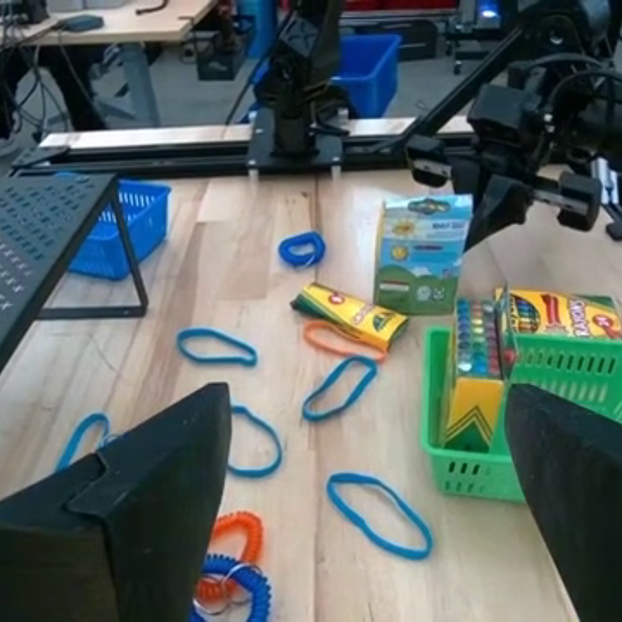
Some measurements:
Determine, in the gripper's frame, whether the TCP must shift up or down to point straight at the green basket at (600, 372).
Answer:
down
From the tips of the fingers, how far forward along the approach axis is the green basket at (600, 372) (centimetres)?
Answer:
about 26.5 centimetres
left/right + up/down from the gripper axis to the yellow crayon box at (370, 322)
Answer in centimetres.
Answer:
right: 2.9 centimetres, down: 11.1 centimetres
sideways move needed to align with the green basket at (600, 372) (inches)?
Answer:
right: 7.4 inches
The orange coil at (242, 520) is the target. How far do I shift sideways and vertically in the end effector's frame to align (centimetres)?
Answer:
left: 6.1 centimetres, down: 18.5 centimetres
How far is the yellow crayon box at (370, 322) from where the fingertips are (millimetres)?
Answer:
about 364 millimetres
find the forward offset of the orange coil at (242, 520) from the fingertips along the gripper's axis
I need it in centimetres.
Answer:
about 18.9 centimetres
